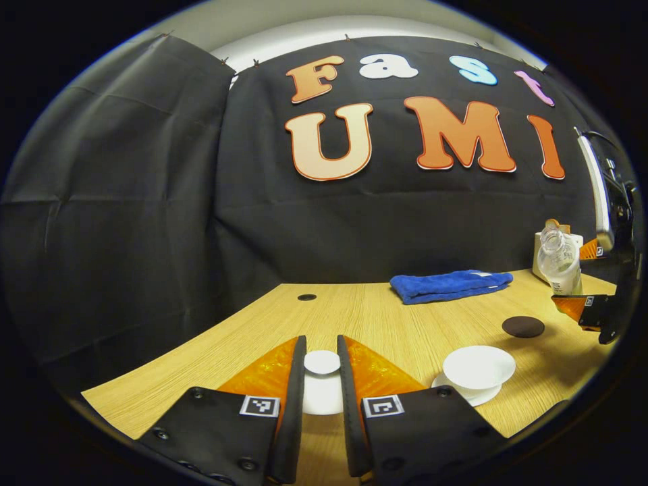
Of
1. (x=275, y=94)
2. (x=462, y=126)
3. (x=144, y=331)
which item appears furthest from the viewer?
(x=275, y=94)

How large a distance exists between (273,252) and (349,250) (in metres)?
0.28

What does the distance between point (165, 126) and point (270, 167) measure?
0.44 metres

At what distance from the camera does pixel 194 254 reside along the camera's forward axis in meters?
0.61

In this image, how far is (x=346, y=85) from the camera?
609 mm

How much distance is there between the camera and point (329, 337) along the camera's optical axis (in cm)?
38.6

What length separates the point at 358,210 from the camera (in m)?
0.68

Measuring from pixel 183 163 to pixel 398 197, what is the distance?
0.72 metres

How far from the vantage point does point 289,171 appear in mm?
721

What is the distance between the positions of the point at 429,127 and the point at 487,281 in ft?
1.86

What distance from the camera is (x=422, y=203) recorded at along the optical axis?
2.022 feet

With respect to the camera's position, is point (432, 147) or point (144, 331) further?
point (432, 147)

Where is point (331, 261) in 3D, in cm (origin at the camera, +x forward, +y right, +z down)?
(73.9, 2.5, 7.3)

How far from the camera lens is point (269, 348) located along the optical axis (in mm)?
337

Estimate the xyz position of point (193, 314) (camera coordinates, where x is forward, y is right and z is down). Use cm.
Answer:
(57.1, -42.1, 26.3)

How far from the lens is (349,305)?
55.4 centimetres

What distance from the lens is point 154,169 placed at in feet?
1.54

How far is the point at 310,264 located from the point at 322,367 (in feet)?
2.17

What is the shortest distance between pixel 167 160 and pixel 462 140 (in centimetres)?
95.2

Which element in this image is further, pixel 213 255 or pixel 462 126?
pixel 213 255

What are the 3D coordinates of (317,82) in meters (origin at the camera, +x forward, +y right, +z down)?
(0.638, -0.020, -0.730)

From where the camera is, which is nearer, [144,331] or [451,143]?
[144,331]

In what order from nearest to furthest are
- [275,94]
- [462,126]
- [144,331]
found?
1. [144,331]
2. [462,126]
3. [275,94]
